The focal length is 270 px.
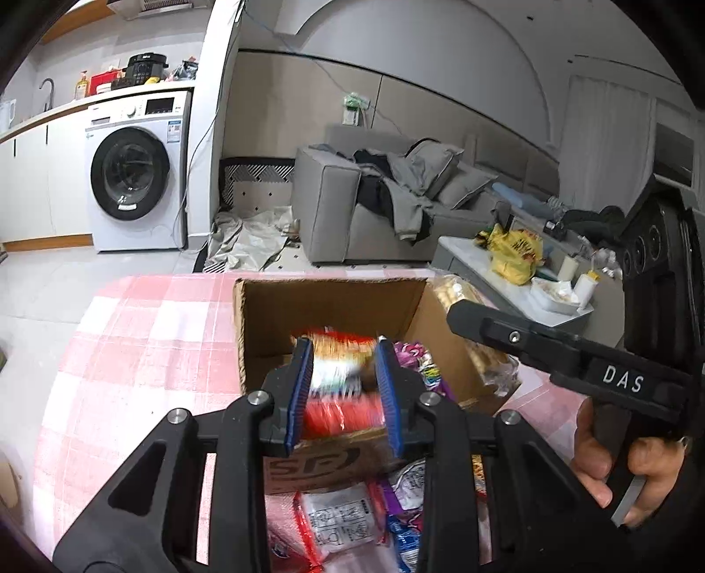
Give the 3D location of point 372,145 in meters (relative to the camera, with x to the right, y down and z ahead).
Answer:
(0.224, -1.104, 2.028)

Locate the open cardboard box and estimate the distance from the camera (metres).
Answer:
(328, 304), 0.335 metres

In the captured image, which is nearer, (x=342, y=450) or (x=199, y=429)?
(x=199, y=429)

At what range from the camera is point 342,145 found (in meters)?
1.982

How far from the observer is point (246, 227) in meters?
1.956

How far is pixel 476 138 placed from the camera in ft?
7.695

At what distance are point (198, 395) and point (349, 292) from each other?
9.32 inches

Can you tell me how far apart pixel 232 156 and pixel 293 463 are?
2259mm

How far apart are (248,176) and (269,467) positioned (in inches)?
88.85

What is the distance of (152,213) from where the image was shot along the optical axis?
4.750ft

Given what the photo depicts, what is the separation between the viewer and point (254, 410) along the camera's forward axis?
0.226 ft

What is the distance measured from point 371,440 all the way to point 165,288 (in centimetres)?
46.9

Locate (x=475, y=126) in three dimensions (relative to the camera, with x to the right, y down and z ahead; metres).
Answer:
(1.360, -1.612, 2.280)

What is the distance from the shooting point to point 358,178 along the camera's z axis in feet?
4.873

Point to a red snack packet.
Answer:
(341, 388)

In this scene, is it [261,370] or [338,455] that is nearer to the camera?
[338,455]

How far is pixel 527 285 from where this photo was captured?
1.017 meters

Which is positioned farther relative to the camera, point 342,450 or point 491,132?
point 491,132

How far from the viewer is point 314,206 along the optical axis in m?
1.586
